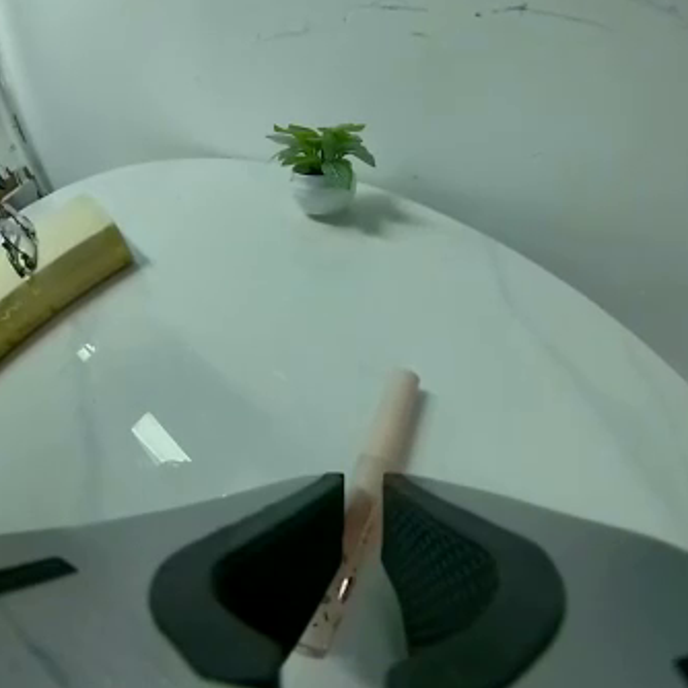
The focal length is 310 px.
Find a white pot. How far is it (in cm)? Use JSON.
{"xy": [318, 194], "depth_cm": 25.6}
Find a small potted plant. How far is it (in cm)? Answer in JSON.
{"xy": [318, 153], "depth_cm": 23.6}
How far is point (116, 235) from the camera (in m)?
0.221
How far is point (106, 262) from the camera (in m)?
0.221
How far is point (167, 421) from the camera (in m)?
0.150
